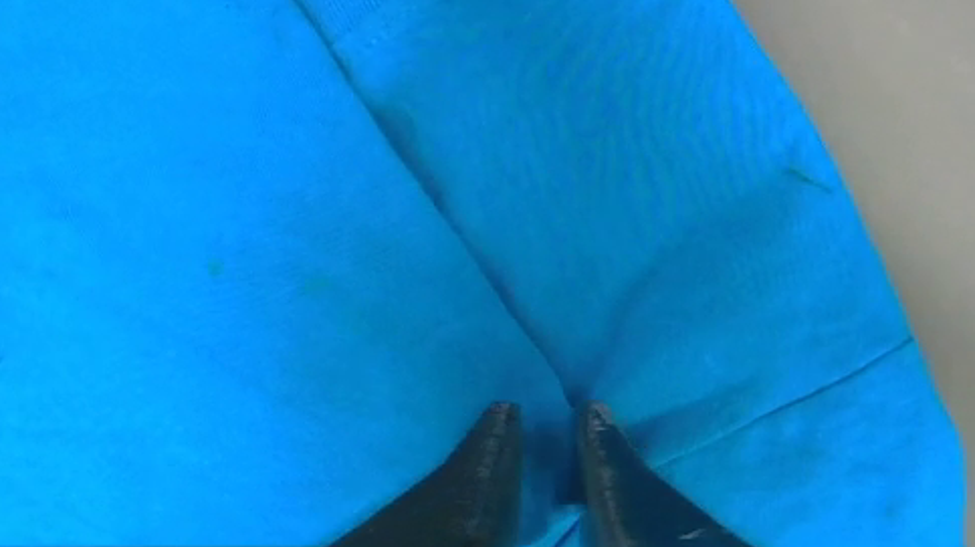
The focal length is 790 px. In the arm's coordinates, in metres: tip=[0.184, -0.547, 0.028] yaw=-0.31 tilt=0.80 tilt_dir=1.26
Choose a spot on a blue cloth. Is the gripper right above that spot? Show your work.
Blue cloth: pixel (237, 223)
Spot straight below the gripper: (546, 421)
Gap right in the picture: about -0.058 m
Gap up in the picture: about 0.038 m
Picture right, in the arm's axes = (cos(yaw), sin(yaw)) = (cos(-0.31), sin(-0.31)) = (0.952, -0.305)
Picture up, in the arm's axes = (-sin(yaw), cos(yaw)) = (0.305, 0.952)
Move = gap right * picture right + gap up * picture up = -0.058 * (0.952, -0.305) + 0.038 * (0.305, 0.952) = (-0.044, 0.054) m
New position = tip + move = (0.184, -0.547) + (-0.044, 0.054) = (0.140, -0.493) m
Distance to move = sqrt((-0.044)^2 + 0.054^2) = 0.070 m
Lined up (within 0.02 m)? 0.070 >= 0.02, so no
